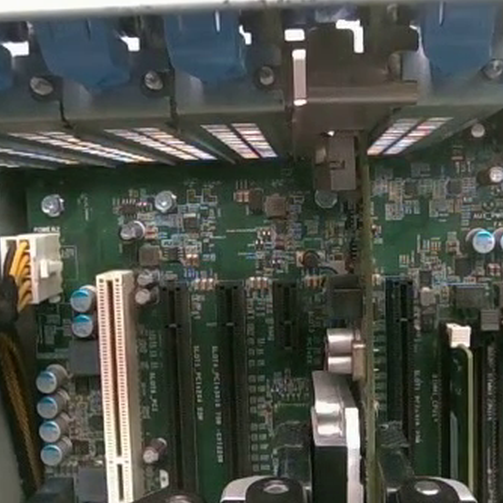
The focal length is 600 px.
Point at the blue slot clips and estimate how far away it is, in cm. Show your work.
Pixel: (204, 41)
Opposite edges: (168, 49), (245, 45)
Span in the image = sqrt((245 - 168)**2 + (49 - 45)**2) = 77 px
True span ~ 1.2 cm
Depth = focal length * true span / span in the image = 600 * 1.2 / 77 = 9.4 cm
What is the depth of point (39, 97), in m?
0.107
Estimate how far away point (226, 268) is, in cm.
21.8
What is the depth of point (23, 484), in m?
0.219
